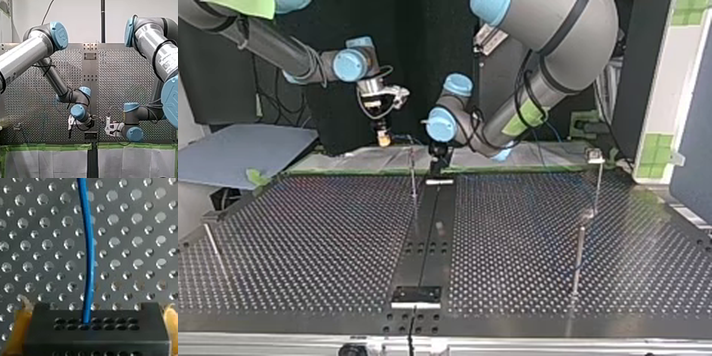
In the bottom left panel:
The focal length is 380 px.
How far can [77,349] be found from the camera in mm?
105

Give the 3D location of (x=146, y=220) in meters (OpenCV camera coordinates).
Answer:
(0.048, -0.039, 0.324)

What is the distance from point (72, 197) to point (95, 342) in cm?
23.7

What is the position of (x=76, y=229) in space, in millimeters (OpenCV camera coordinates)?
(-11, -32, 334)

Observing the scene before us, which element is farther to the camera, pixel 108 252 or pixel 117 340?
pixel 108 252

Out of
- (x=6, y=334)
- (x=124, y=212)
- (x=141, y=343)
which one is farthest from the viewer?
(x=6, y=334)

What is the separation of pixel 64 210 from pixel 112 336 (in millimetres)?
235

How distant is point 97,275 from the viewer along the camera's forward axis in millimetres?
342

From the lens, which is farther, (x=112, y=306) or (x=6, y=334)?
(x=6, y=334)

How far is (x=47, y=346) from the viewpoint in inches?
4.13

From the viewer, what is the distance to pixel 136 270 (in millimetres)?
337

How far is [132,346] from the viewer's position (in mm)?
104

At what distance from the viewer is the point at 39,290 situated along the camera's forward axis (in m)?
0.354

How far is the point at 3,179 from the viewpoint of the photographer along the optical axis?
330 millimetres

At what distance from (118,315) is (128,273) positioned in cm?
22.9

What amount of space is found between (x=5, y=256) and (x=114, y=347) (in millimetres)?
260

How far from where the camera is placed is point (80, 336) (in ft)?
0.352

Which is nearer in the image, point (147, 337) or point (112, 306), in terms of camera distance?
point (147, 337)

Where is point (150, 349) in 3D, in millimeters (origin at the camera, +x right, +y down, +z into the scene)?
(17, 22, 104)

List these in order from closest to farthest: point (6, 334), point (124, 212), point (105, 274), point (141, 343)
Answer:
point (141, 343) → point (124, 212) → point (105, 274) → point (6, 334)

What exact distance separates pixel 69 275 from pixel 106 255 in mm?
39

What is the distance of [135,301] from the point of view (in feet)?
1.132

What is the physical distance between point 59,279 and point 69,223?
0.052 meters
